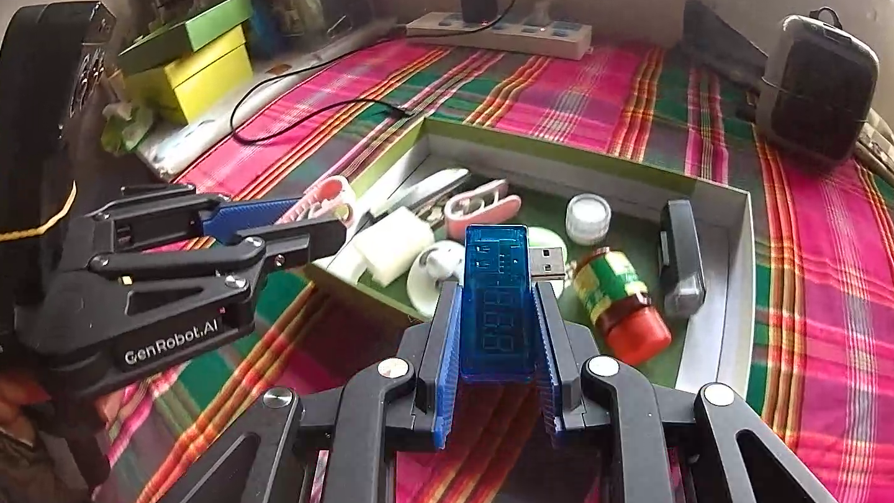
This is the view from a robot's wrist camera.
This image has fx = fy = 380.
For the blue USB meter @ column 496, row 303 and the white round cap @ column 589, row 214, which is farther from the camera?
The white round cap, by depth.
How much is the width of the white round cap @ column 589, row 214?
Somewhere near 2.7 cm.
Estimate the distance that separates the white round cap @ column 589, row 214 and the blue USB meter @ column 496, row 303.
About 12.2 cm.
